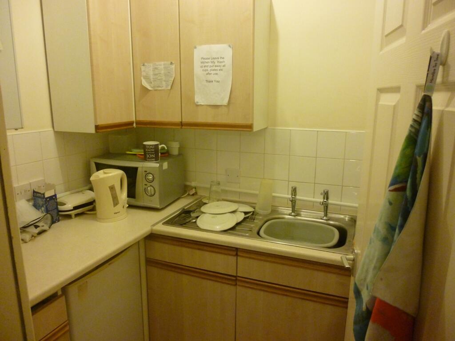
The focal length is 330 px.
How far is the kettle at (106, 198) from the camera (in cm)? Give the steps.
Opposite edges: (108, 168), (108, 221)
Real size ≈ 27.9 cm
Size in the image = 221 - 168 = 53 px
Depth = focal length * real size / size in the image = 330 * 27.9 / 53 = 173.7 cm
